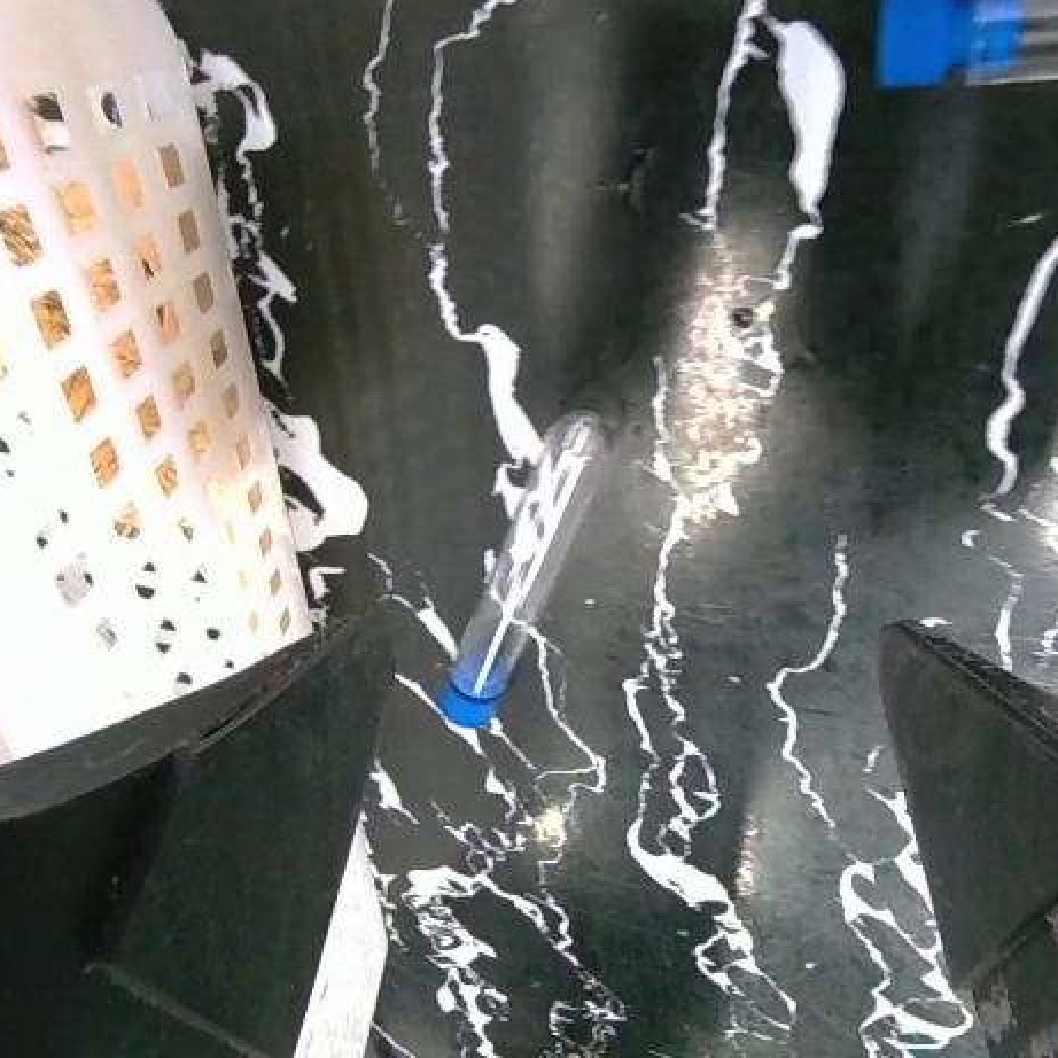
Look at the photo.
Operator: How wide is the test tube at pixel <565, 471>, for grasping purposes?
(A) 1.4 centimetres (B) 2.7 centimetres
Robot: (A) 1.4 centimetres
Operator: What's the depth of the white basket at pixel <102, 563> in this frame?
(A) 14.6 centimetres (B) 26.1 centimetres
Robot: (A) 14.6 centimetres
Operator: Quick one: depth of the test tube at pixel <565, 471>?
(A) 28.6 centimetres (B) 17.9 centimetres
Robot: (B) 17.9 centimetres
